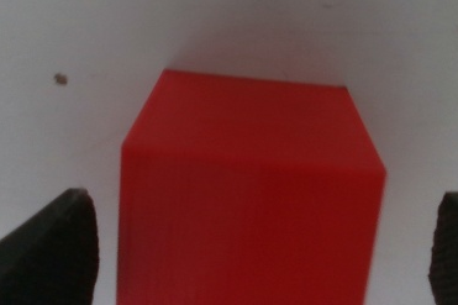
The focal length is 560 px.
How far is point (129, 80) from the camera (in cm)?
15.2
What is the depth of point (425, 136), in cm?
15.4
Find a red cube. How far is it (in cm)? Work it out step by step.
Pixel: (254, 171)
Edges: (122, 186), (381, 196)
Apparent size = sqrt((381 - 122)^2 + (196 - 186)^2) = 259 px
True size: about 5.1 cm
Depth = focal length * true size / apparent size = 560 * 5.1 / 259 = 11.0 cm
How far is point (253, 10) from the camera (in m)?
0.145
